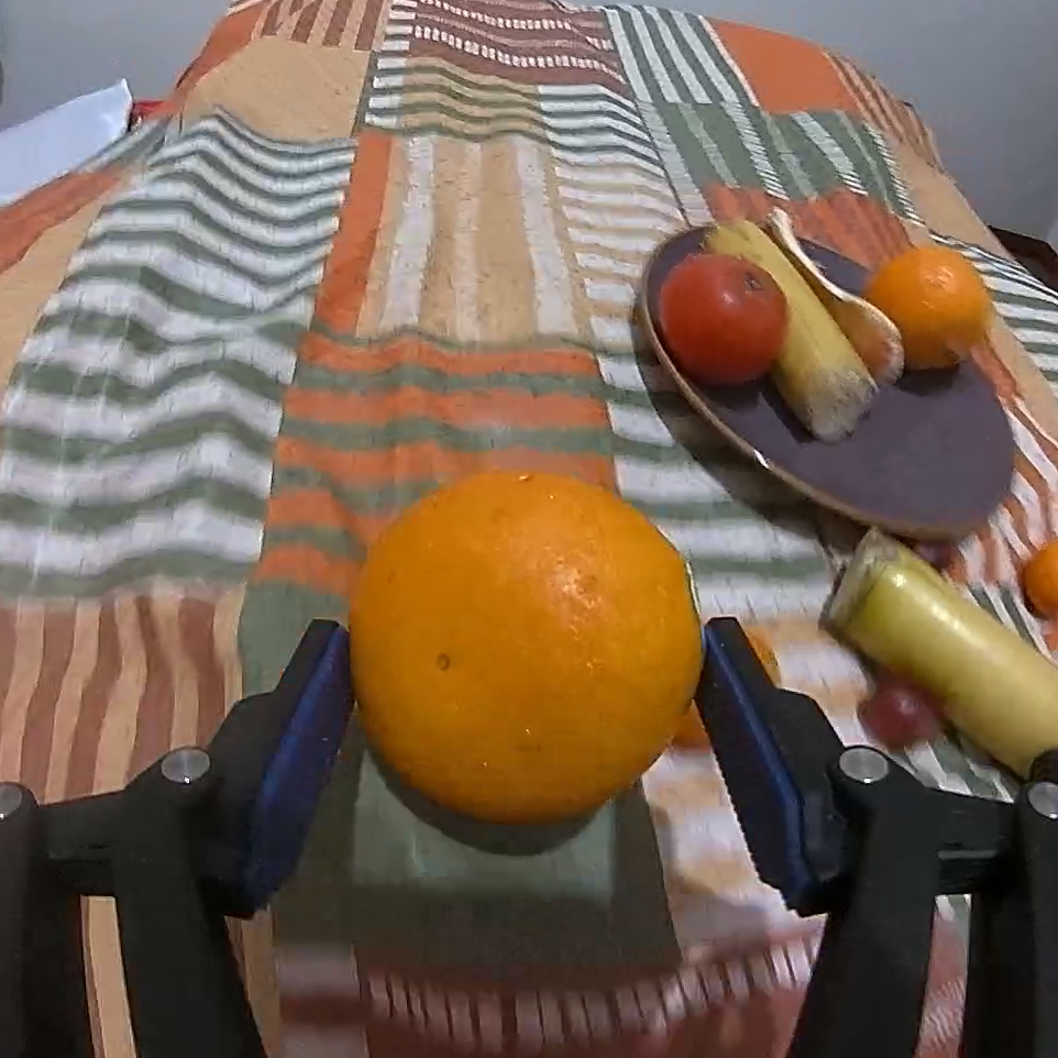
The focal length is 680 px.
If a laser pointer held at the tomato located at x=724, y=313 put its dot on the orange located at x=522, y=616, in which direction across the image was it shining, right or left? left
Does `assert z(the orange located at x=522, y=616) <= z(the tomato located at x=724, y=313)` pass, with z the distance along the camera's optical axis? yes
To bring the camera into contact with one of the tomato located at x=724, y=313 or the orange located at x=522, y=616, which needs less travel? the orange
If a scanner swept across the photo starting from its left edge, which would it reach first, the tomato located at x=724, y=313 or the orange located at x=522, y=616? the orange
